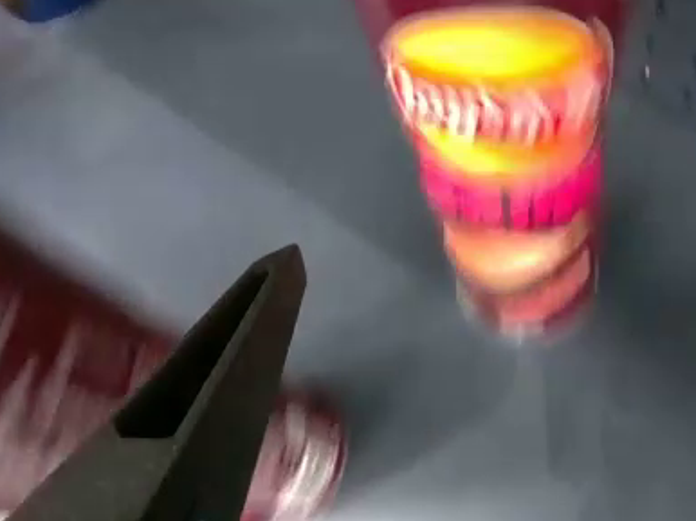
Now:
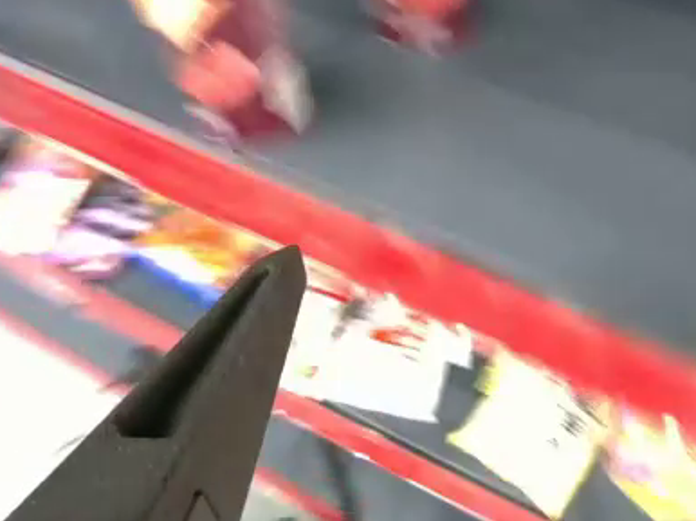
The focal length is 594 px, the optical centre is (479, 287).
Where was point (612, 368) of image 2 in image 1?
out of view
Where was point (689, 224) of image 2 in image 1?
out of view
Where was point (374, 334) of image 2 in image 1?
hidden
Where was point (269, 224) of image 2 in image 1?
out of view
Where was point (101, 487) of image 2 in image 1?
on the gripper
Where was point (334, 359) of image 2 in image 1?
hidden
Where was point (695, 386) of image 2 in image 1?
out of view
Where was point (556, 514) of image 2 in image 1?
out of view
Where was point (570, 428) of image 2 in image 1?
out of view
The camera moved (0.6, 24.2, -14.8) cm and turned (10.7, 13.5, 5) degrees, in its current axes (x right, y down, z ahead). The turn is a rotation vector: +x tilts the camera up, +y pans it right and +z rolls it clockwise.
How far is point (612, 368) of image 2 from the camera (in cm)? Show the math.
In image 1: out of view, so can't triangulate
Estimated depth ≈ 29.8 cm
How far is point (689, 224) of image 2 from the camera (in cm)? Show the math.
In image 1: out of view, so can't triangulate
Estimated depth ≈ 33.2 cm
